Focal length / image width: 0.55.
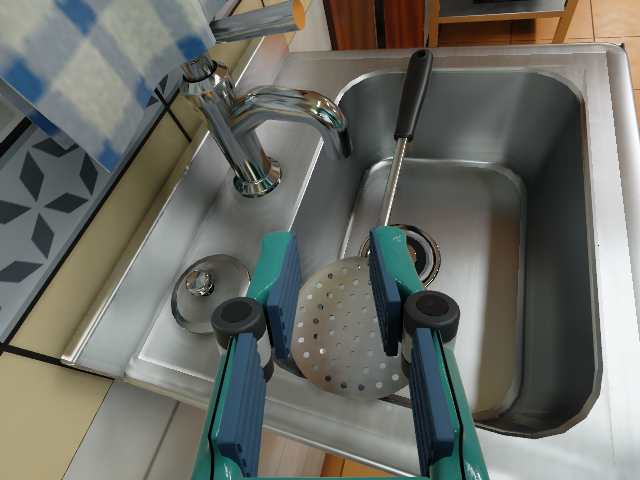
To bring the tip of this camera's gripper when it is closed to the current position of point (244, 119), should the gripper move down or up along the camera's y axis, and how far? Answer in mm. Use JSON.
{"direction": "up", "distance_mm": 102}

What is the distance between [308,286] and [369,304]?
0.159ft

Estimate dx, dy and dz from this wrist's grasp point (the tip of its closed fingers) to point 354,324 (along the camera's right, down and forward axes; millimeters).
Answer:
(20, 48, 126)

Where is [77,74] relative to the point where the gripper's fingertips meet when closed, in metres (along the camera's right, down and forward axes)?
(-0.098, -0.077, 0.002)

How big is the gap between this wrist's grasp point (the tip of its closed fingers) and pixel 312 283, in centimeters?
14.6

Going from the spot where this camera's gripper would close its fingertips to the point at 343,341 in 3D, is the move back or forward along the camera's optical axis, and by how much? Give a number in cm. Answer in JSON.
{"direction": "forward", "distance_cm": 12.0}

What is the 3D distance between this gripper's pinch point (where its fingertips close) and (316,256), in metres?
0.23

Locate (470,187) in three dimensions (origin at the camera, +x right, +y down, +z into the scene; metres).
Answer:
(0.182, -0.063, 0.435)

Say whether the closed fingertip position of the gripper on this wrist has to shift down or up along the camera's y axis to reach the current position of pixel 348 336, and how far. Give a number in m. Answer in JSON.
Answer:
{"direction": "down", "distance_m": 0.055}

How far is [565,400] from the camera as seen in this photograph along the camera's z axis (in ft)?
0.76

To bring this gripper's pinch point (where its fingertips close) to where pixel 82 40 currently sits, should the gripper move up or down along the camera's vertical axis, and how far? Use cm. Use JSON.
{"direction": "up", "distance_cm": 9.1}

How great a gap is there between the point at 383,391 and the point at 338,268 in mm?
96

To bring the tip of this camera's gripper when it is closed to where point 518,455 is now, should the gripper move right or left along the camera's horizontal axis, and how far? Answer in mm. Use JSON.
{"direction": "right", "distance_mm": 103}

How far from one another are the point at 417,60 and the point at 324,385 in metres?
0.32

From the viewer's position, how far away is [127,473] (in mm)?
314

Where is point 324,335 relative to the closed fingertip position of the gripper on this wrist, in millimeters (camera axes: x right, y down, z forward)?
(-2, 55, 124)

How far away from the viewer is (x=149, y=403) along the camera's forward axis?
1.075ft

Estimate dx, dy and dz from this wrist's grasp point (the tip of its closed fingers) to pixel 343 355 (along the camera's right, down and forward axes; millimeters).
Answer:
(11, 66, 114)

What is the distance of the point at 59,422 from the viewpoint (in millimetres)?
246

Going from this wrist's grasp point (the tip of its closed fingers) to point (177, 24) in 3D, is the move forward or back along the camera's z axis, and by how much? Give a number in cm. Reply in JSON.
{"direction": "forward", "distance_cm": 3.5}
